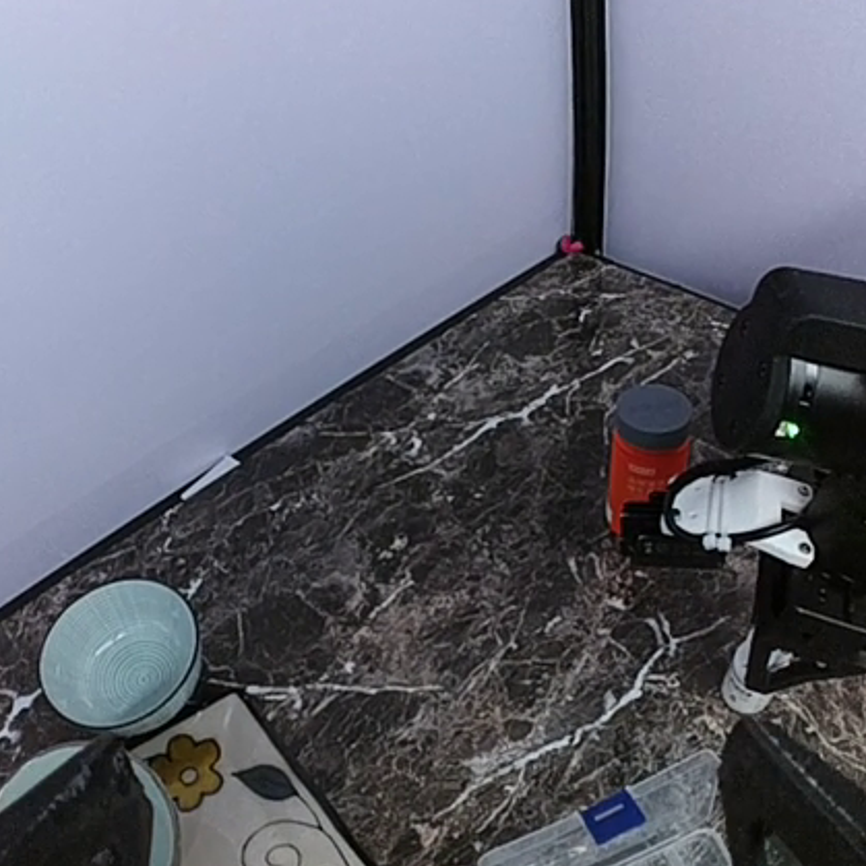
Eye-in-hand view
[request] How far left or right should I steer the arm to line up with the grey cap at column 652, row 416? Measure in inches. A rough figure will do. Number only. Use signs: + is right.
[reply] 6
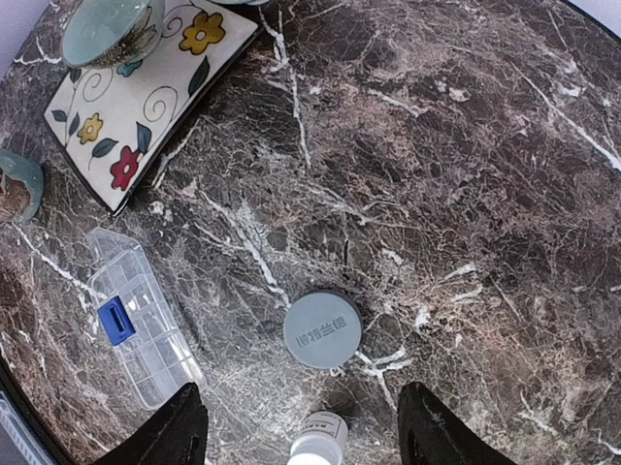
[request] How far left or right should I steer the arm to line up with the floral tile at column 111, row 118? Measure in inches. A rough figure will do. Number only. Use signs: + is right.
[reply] -7
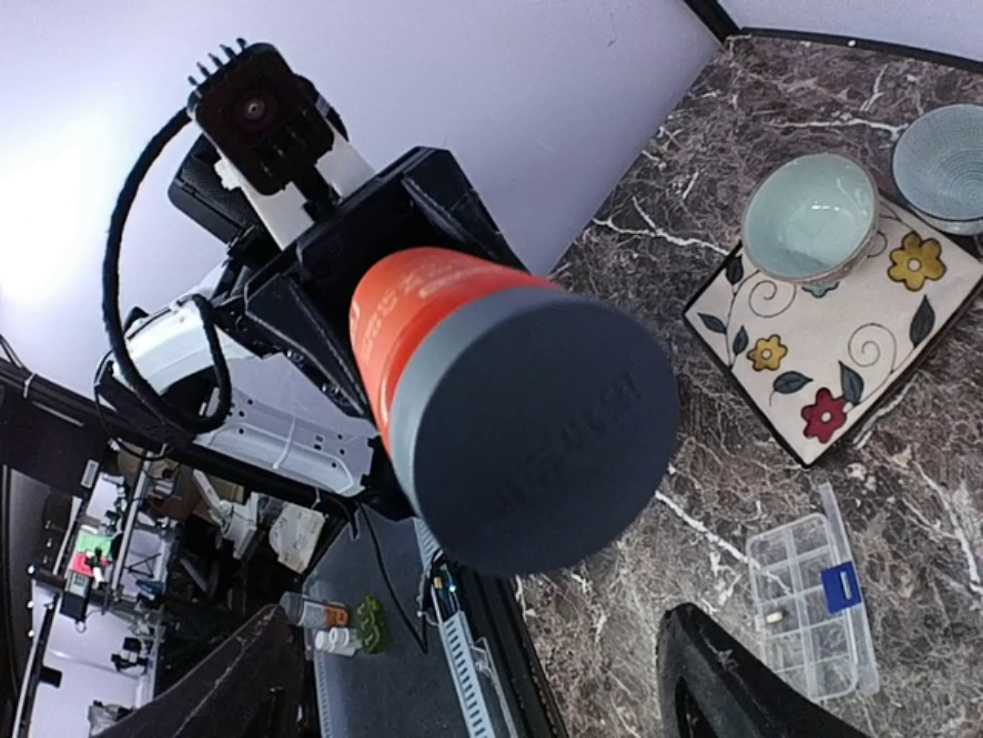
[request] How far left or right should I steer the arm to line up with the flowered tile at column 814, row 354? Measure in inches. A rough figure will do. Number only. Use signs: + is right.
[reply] 10
